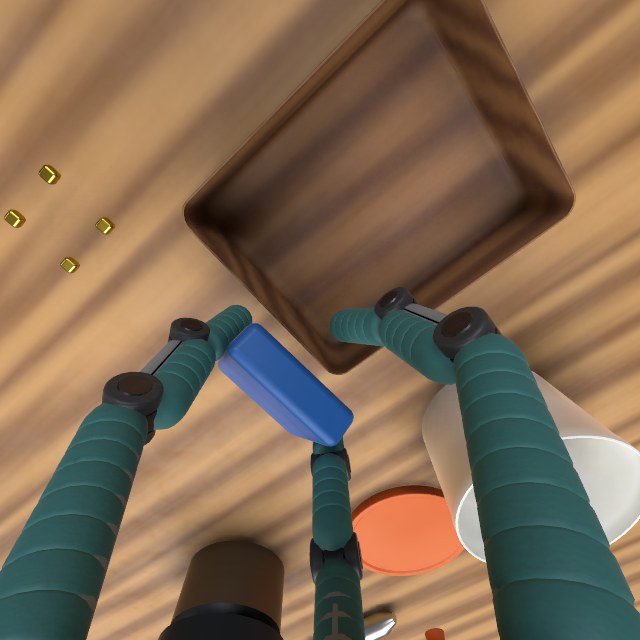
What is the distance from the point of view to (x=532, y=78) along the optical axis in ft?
0.59

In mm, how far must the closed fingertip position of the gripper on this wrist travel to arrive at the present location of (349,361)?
48

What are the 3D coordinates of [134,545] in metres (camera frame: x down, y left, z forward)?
(0.228, 0.188, 0.329)

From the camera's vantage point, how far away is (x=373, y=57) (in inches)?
6.79

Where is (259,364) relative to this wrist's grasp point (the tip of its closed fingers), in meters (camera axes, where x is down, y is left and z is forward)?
(0.002, 0.019, -0.040)

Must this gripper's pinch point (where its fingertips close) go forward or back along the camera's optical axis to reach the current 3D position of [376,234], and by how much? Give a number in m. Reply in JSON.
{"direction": "forward", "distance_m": 0.043}

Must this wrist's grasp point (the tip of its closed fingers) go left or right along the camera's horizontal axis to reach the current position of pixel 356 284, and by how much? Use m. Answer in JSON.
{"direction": "right", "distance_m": 0.029}

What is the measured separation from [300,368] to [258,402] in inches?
1.96

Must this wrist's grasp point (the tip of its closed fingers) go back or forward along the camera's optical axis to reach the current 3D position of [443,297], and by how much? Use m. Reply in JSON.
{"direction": "forward", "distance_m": 0.021}

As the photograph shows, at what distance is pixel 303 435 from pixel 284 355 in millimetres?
45

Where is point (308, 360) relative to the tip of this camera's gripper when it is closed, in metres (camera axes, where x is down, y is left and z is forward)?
(0.016, 0.004, 0.082)

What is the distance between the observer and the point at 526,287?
0.23 metres

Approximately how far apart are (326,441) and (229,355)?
2.04 inches

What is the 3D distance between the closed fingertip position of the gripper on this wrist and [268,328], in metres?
0.08

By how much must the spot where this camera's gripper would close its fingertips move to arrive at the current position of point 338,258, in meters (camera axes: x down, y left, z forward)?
(-0.056, -0.017, 0.048)

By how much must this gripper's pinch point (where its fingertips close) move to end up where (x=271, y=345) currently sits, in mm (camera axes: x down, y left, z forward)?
(-5, 15, -36)

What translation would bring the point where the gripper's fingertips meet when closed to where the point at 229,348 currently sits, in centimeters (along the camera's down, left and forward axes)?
(-0.4, 3.0, -4.1)

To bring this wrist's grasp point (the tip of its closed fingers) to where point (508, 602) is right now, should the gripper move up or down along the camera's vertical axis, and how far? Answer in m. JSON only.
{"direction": "down", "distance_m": 0.020}

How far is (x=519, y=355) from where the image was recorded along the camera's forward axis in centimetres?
7.2

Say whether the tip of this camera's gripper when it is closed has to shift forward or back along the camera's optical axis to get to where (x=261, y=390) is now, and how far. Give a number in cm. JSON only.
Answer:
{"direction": "back", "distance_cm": 3.0}
